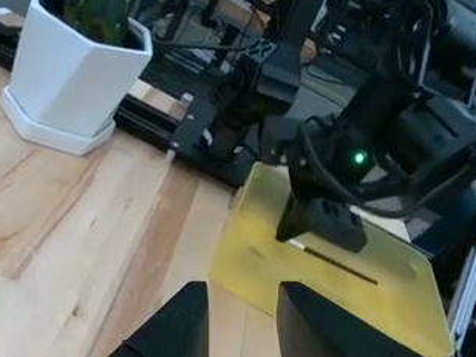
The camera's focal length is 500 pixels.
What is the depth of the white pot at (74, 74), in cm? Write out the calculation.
Physical size ≈ 12.2 cm
Edges: (15, 54), (126, 91)
Apparent size = √((126 - 15)² + (91 - 54)²) = 117 px
Distance = focal length · physical size / apparent size = 500 · 12.2 / 117 = 52.1 cm
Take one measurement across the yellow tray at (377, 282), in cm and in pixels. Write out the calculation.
Physical size ≈ 26.6 cm
Edges: (230, 218), (452, 343)
Apparent size = √((452 - 230)² + (343 - 218)²) = 255 px
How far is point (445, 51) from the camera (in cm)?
40.5
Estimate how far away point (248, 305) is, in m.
0.51
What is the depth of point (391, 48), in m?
0.43
